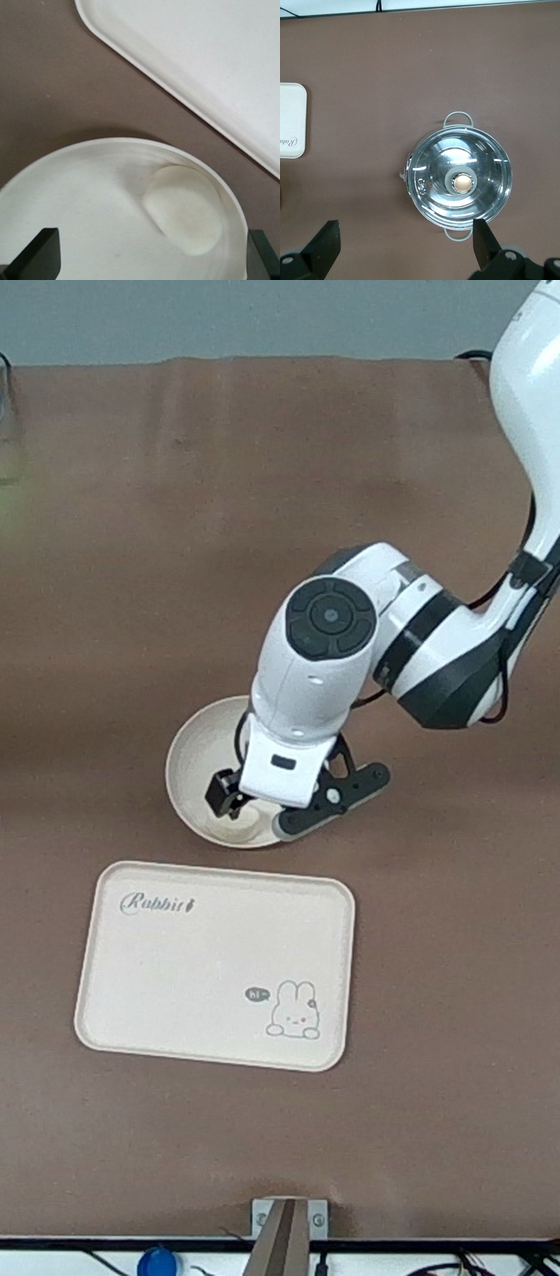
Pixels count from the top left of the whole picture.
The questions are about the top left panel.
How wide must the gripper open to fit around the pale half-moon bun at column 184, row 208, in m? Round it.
I'd say 0.06 m.
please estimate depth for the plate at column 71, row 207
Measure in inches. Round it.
9 in, roughly.
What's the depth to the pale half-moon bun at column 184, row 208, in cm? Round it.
22 cm, roughly.
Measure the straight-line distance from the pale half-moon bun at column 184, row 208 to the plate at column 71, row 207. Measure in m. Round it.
It's about 0.08 m.
